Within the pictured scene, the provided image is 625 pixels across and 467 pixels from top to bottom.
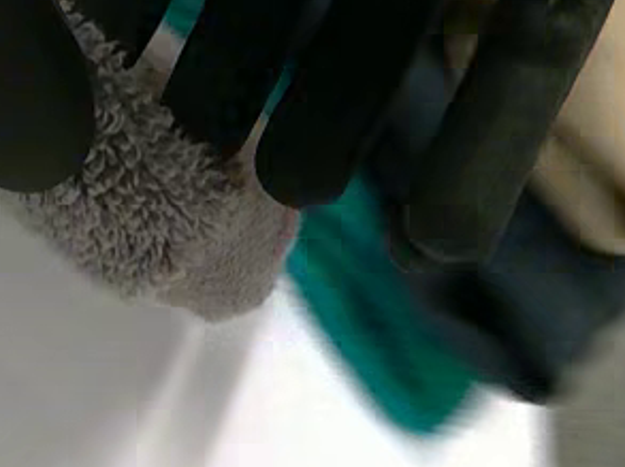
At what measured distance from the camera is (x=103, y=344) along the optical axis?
0.193 metres

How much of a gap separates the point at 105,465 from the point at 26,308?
0.039 metres

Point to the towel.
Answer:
[165, 207]

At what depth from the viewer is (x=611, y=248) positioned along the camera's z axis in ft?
0.717

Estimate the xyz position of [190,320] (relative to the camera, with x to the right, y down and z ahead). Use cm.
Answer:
(-3.1, 2.2, 21.4)

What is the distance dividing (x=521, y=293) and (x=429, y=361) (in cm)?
4.5

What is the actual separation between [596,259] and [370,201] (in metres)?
0.060

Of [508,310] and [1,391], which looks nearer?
[1,391]

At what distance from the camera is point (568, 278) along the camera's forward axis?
0.731 feet

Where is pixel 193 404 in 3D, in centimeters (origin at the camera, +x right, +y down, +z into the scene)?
(-3.0, 4.2, 20.6)

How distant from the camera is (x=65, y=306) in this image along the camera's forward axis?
0.186 metres

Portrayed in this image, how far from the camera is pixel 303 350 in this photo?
0.243 metres

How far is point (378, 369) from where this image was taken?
0.256m

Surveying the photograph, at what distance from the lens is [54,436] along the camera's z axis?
17.2cm

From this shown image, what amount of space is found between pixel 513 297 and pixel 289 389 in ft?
0.210

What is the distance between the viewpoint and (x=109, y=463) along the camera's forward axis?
18.1cm
